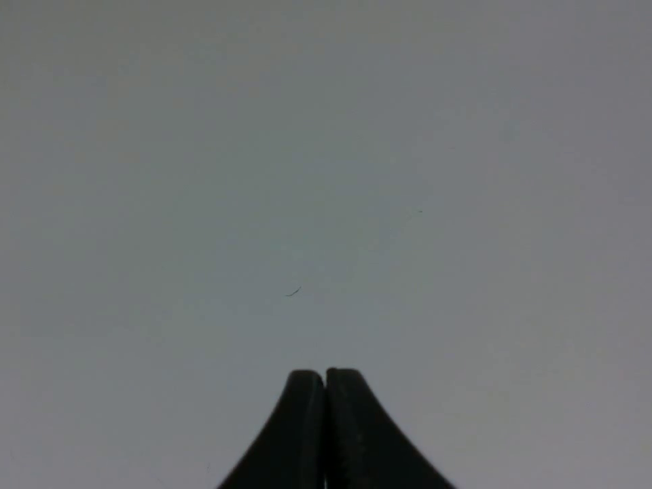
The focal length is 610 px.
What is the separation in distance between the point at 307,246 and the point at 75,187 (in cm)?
33.8

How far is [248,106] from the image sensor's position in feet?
2.632

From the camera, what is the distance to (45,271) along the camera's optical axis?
85.9cm

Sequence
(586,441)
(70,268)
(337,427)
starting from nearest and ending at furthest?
(337,427), (586,441), (70,268)

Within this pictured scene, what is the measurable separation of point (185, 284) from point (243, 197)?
142 millimetres

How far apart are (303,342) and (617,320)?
0.376 meters

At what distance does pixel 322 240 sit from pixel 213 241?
0.148 m

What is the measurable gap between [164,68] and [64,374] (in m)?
0.448

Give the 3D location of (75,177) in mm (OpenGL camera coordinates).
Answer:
(-348, 93, -847)

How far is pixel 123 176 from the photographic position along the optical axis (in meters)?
0.835

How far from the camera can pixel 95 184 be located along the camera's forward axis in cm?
84.3

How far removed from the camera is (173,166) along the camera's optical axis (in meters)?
0.823

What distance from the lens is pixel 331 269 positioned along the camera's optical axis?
788mm

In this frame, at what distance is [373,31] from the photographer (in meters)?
0.772

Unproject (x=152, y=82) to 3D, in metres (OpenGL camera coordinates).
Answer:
(-0.232, 0.217, -0.824)

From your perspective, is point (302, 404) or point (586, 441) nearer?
point (302, 404)

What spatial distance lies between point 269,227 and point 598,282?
402mm

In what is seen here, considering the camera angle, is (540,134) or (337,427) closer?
(337,427)

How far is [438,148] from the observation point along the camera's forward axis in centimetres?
76.0

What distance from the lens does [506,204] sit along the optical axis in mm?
747

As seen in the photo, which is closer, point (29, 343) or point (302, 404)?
point (302, 404)

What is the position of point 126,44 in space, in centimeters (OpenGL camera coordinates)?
(-26.8, 26.9, -82.8)

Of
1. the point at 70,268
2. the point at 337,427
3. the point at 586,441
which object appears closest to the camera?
the point at 337,427
